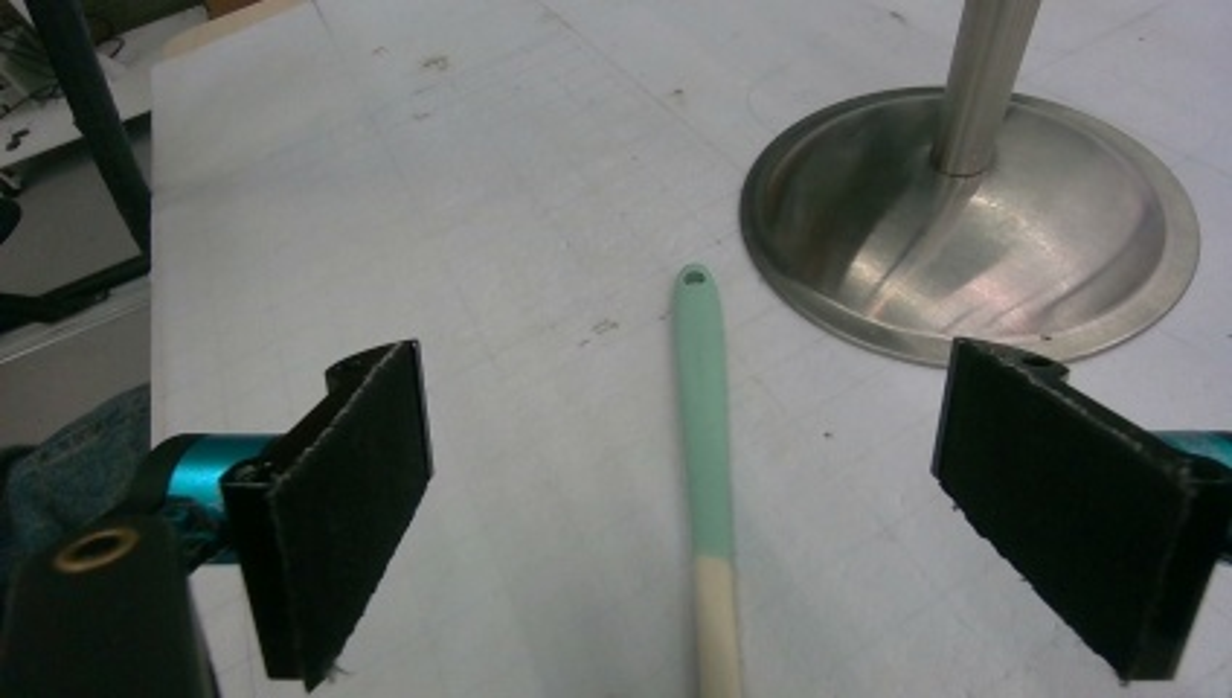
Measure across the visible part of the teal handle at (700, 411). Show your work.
True size ~ 1.4 cm
Edges: (681, 412), (727, 410)
Apparent size = sqrt((727 - 681)**2 + (412 - 410)**2) = 46 px
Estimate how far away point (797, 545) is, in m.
0.166
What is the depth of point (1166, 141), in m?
0.232
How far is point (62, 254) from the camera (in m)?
1.559
